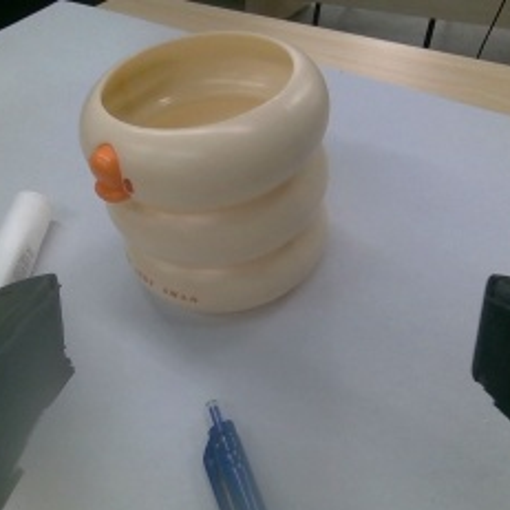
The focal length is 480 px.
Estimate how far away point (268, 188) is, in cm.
18.0
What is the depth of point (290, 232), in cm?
19.9
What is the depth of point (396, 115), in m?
0.319
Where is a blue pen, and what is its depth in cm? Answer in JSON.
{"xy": [237, 491], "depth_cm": 16.8}
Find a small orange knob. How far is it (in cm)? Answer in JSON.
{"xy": [113, 186], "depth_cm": 17.4}
